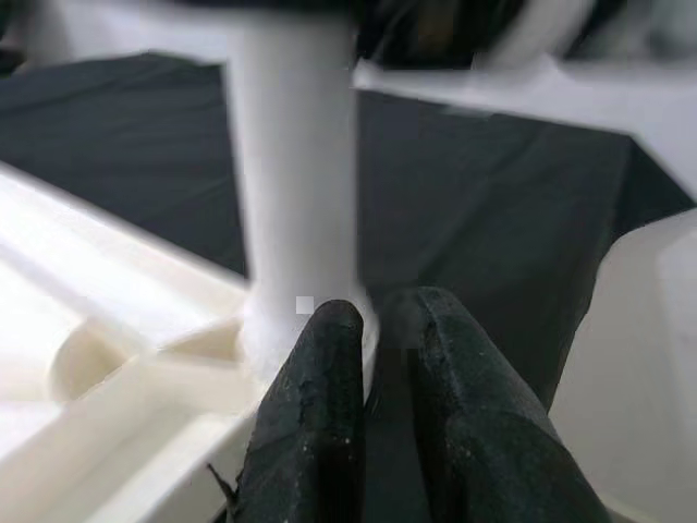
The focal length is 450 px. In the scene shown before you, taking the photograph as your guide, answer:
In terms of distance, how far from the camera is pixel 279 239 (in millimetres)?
167

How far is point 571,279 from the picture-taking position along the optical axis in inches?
12.10

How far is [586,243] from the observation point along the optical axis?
34.4cm

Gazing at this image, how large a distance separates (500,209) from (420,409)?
0.334m

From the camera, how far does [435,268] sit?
1.029 ft

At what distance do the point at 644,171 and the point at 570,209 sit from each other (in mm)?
138

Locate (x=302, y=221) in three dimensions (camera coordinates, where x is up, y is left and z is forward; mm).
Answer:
(14, 20, 163)

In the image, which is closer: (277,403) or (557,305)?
(277,403)

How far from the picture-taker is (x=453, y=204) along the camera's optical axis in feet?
1.275

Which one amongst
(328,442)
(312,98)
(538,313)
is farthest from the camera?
(538,313)

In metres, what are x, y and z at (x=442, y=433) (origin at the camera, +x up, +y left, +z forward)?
(-0.025, -0.012, 0.064)

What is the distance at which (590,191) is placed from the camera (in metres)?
0.411

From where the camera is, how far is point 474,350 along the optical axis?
0.070 m

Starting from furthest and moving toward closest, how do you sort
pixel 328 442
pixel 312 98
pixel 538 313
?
1. pixel 538 313
2. pixel 312 98
3. pixel 328 442

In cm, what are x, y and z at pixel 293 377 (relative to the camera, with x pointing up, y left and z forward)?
(-1.8, 1.0, 6.8)

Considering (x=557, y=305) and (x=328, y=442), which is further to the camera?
(x=557, y=305)

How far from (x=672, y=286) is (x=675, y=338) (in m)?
0.084

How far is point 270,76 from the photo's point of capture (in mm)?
137

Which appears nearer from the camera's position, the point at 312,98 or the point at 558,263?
the point at 312,98

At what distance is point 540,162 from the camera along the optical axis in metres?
0.459

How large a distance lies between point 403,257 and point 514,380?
25.6cm

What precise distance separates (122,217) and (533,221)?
346 mm

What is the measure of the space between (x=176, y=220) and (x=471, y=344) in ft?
1.129
